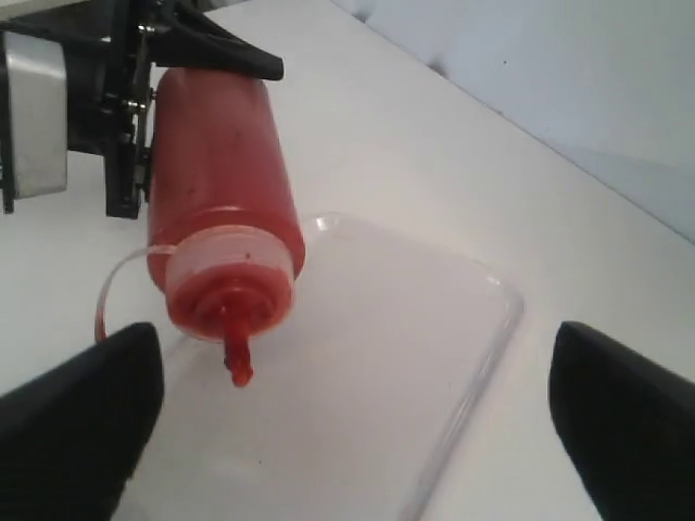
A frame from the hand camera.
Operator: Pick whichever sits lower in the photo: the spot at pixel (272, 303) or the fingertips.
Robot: the fingertips
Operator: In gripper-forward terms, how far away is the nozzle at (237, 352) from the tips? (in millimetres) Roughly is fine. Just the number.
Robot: 49
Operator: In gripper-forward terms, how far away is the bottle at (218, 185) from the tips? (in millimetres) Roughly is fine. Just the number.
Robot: 96
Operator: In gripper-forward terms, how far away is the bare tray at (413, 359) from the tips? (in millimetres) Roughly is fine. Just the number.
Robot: 191
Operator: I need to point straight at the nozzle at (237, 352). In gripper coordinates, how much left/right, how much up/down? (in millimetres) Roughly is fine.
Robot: left 36 and down 21
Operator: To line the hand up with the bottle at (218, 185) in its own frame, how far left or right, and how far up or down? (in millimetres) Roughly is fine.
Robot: left 49 and up 22
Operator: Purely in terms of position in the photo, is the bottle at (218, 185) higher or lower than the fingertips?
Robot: higher
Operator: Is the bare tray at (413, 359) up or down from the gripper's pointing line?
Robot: down
